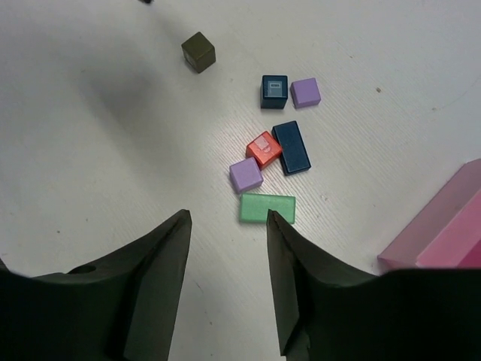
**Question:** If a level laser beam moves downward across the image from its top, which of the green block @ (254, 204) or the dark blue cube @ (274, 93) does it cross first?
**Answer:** The dark blue cube

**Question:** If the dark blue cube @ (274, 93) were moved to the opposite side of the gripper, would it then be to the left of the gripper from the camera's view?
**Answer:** Yes

